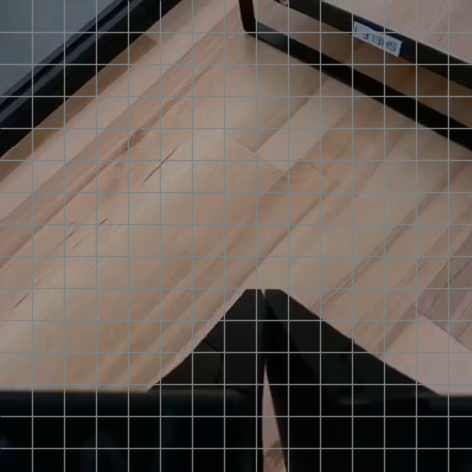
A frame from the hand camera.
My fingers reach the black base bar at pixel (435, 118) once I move 4.1 inches to the right, 1.5 inches up and 5.7 inches forward.
